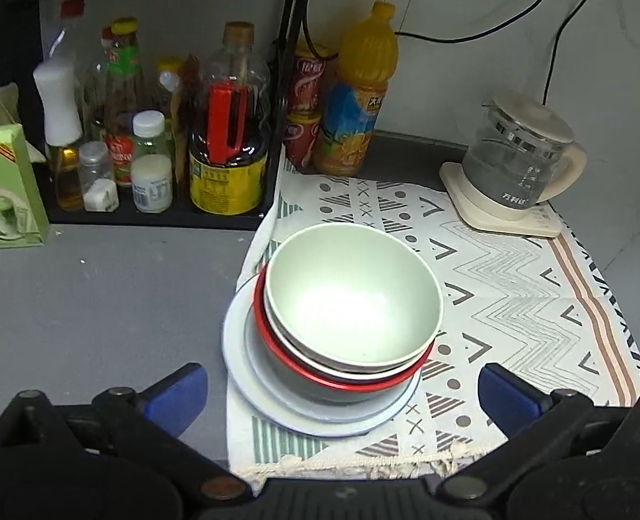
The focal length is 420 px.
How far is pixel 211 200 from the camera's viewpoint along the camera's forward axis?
49.2 centimetres

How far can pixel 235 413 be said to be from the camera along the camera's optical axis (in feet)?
1.216

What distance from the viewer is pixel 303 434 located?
0.340m

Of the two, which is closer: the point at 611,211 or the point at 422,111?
the point at 422,111

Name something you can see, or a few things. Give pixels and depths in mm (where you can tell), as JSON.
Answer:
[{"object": "light blue plate", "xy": [260, 390], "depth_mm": 348}, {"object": "patterned cloth", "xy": [515, 297], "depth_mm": 545}, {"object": "glass kettle", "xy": [515, 163]}, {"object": "pale green bowl", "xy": [351, 299], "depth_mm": 392}, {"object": "red-rimmed bowl", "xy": [351, 387], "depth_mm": 304}, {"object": "orange drink bottle", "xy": [358, 91], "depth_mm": 530}]

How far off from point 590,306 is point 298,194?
49.9 cm

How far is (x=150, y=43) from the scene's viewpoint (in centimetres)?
49.6

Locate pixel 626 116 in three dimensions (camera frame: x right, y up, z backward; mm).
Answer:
(668, 321, -684)

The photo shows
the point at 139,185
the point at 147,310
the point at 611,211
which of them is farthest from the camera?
the point at 611,211

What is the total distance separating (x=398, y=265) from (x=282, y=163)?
0.830ft

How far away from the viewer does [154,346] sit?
0.405m

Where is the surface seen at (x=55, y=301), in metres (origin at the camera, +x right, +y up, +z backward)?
(-0.309, -0.046, -0.408)

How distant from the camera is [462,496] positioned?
0.182ft

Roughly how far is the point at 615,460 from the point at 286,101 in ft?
1.399

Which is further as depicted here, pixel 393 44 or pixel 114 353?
pixel 393 44

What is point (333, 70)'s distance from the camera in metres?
0.557

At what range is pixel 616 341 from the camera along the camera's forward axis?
52.8cm

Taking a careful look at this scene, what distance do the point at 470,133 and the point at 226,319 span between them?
0.568 meters
